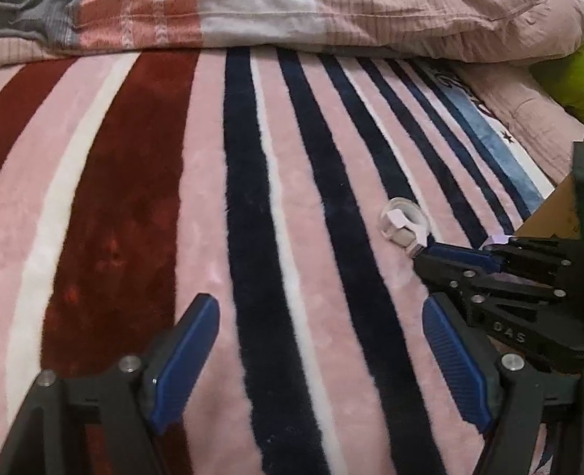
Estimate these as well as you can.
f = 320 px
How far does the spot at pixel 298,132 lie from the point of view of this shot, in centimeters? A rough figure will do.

29 centimeters

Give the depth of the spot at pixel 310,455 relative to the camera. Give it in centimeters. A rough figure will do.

13 centimeters

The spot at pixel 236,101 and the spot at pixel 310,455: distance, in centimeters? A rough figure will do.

29 centimeters

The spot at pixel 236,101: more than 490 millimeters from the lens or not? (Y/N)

N

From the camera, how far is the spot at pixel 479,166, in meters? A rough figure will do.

0.36 meters

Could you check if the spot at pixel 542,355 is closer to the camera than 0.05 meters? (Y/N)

N

